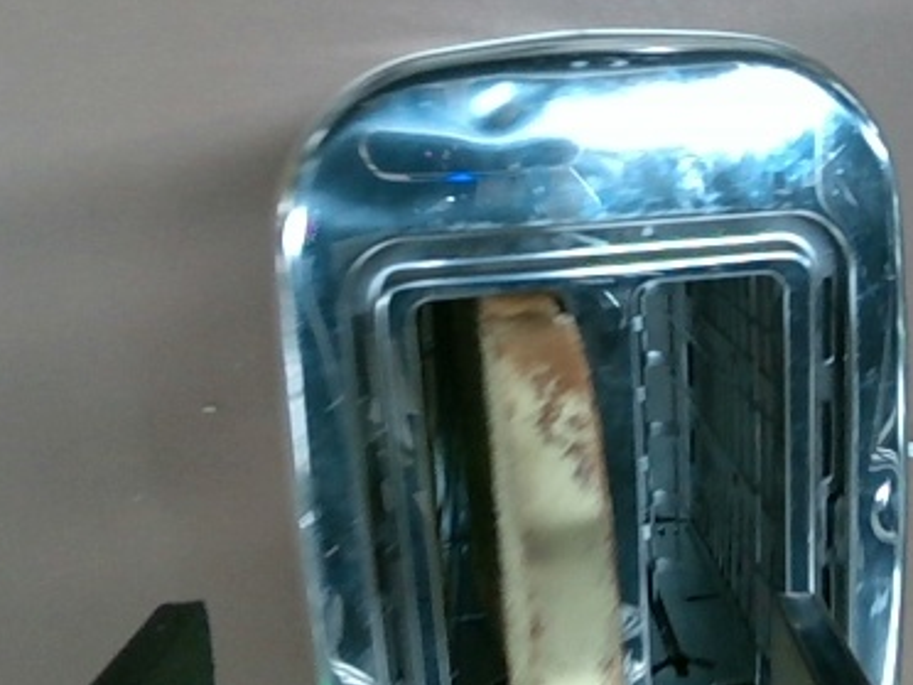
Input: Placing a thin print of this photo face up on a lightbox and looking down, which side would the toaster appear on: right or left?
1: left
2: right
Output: 2: right
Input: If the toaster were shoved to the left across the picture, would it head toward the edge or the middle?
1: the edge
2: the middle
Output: 2: the middle
